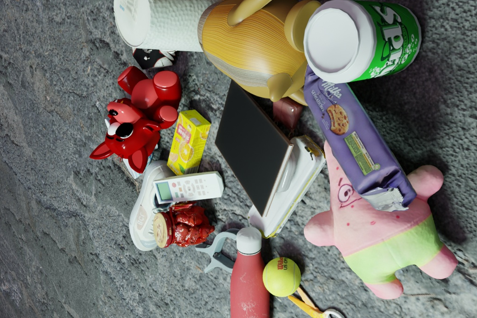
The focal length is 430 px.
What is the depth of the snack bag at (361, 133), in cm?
52.5
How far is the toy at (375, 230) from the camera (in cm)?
56.4
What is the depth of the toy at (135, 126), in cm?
82.0
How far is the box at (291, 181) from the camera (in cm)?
71.0
